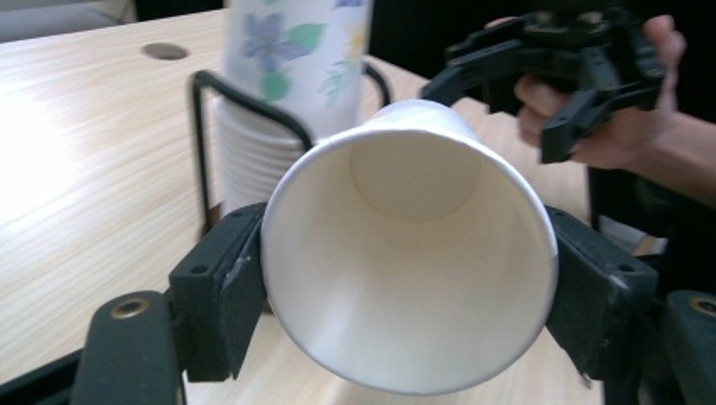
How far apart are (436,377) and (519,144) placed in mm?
461

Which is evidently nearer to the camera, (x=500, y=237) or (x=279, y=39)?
(x=500, y=237)

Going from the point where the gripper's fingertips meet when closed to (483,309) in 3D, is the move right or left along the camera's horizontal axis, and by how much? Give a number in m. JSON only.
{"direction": "right", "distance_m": 0.022}

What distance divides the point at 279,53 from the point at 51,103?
29.5 cm

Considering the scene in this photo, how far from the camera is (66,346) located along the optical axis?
180 millimetres

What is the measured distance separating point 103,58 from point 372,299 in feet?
1.45

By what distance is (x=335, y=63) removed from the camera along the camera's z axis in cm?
14.9

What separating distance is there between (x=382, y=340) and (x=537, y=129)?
222 mm

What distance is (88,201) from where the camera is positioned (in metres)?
0.25

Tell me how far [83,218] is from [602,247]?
28.2 cm

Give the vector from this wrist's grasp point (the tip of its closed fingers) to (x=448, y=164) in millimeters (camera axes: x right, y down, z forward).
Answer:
(23, -21, 20)

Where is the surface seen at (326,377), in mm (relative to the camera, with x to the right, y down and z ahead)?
(-17, 96, 201)

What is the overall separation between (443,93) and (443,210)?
12.9 centimetres

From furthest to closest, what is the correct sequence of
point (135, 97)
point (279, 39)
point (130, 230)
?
1. point (135, 97)
2. point (130, 230)
3. point (279, 39)

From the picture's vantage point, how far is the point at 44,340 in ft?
0.59

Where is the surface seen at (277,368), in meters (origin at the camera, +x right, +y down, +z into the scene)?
(-0.044, 0.090, 0.198)

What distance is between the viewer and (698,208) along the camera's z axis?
0.35 metres

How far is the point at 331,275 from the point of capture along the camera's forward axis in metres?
0.10

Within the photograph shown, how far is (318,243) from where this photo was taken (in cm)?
10.5

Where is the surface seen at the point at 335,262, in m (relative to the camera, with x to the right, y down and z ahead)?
(-0.007, 0.017, 0.107)

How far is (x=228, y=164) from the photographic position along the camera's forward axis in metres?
0.18

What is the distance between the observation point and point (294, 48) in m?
0.14

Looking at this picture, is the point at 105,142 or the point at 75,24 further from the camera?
the point at 75,24

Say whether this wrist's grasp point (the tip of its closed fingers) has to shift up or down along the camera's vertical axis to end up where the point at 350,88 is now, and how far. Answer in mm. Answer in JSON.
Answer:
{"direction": "up", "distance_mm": 58}

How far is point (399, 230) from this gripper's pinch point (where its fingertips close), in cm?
2.6

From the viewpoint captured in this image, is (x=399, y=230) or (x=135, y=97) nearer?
(x=399, y=230)

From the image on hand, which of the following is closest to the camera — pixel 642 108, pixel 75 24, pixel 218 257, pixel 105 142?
pixel 218 257
